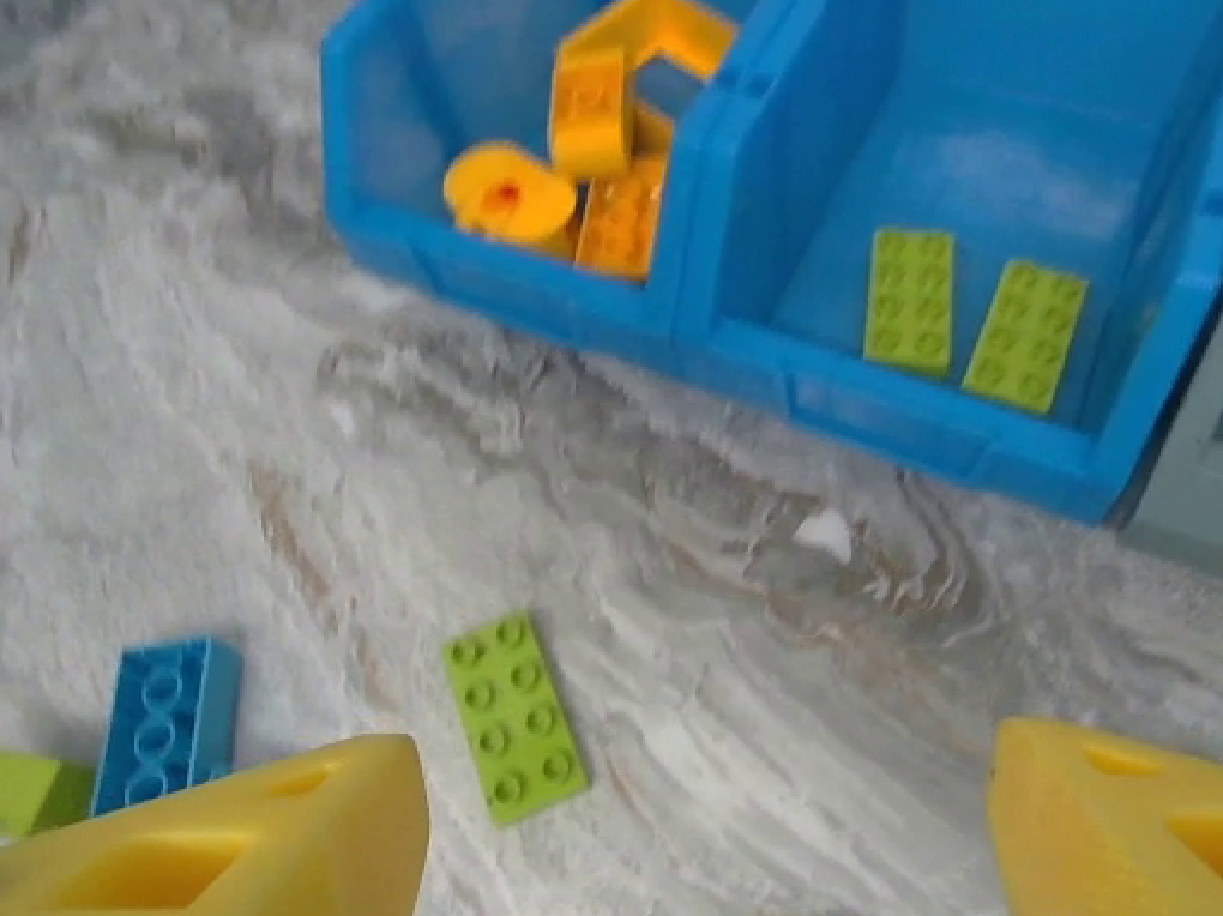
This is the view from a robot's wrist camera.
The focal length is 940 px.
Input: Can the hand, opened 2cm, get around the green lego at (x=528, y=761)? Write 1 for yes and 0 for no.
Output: 0
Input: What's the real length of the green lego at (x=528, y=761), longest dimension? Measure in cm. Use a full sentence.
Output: End to end, the green lego at (x=528, y=761) spans about 6.2cm.
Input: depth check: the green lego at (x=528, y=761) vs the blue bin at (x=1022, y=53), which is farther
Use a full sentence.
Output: Comparing the green lego at (x=528, y=761) with the blue bin at (x=1022, y=53), the object at greater depth is the blue bin.
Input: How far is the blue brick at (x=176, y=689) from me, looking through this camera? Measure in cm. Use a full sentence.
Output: The blue brick at (x=176, y=689) lies at roughly 31.4cm from the camera.
